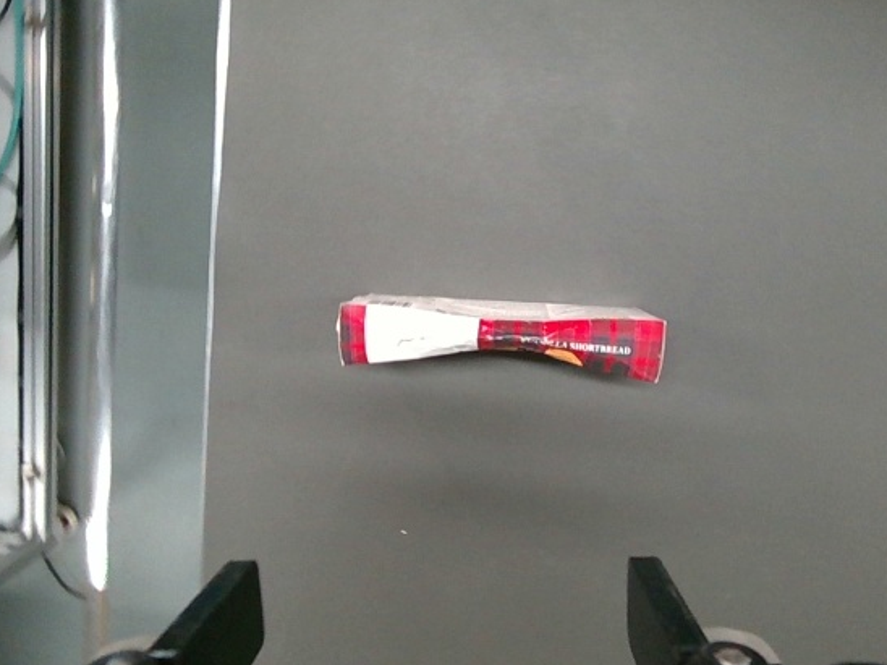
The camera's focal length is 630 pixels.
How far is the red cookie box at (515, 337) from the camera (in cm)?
41.2
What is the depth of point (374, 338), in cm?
41.1
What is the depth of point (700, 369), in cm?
51.2
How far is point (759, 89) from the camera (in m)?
0.466
